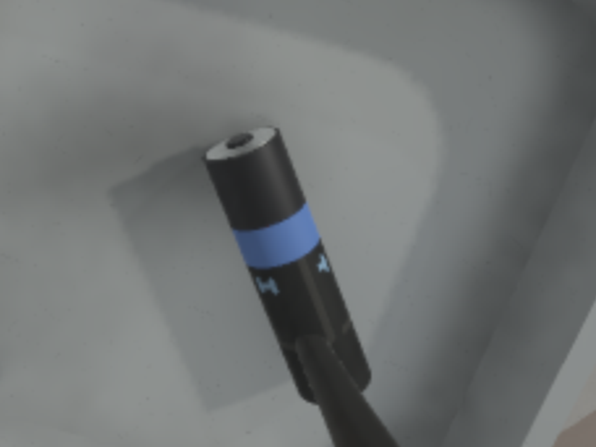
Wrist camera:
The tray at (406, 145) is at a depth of 166 mm.
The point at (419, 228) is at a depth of 174 mm.
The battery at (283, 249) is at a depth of 150 mm.
